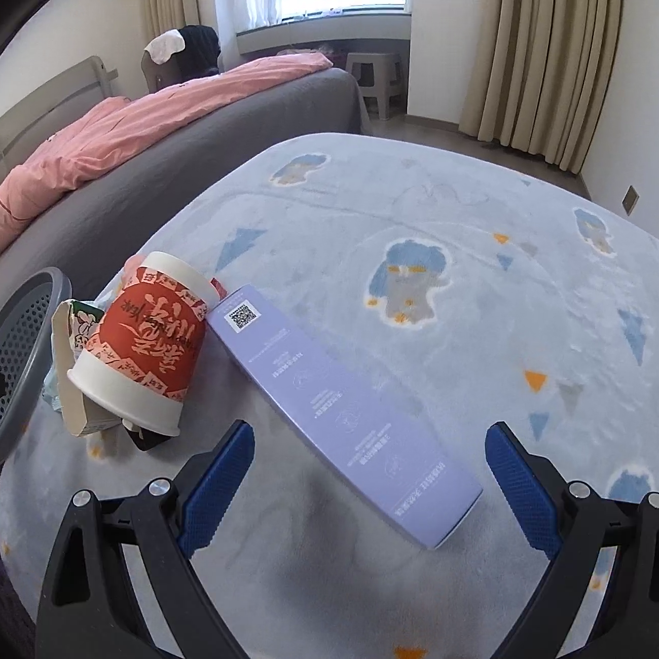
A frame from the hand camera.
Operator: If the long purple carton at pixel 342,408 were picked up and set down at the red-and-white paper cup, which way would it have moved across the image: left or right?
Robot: left
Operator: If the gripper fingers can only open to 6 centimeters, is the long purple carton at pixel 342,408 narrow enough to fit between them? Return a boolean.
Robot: true
